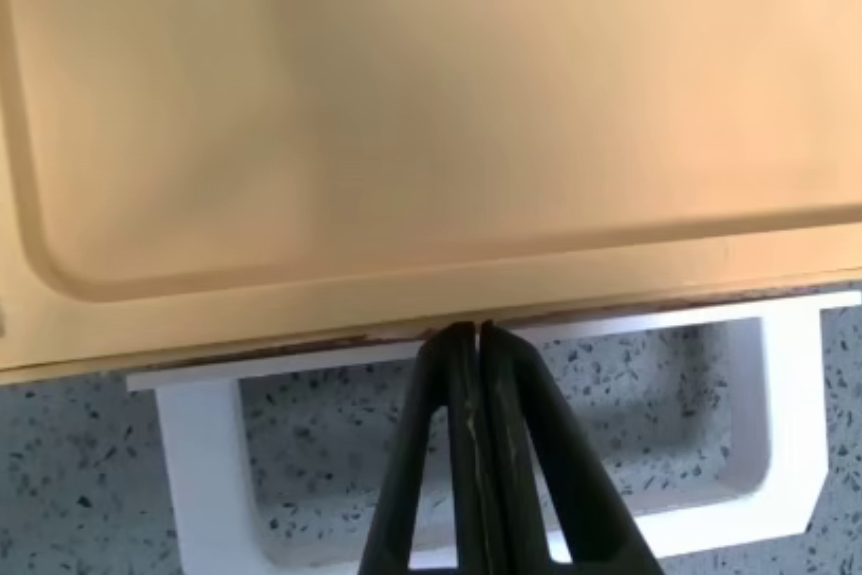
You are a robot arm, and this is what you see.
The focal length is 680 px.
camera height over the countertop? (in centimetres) 18.4 centimeters
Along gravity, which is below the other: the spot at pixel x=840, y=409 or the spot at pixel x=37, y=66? the spot at pixel x=840, y=409
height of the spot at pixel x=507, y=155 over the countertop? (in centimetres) 7.5 centimeters
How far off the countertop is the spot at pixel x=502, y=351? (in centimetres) 7.8 centimeters
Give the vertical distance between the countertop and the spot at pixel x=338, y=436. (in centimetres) 0.0 centimeters
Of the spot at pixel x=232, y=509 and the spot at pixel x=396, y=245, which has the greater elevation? the spot at pixel x=396, y=245
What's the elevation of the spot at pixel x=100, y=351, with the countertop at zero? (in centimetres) 7.9 centimeters
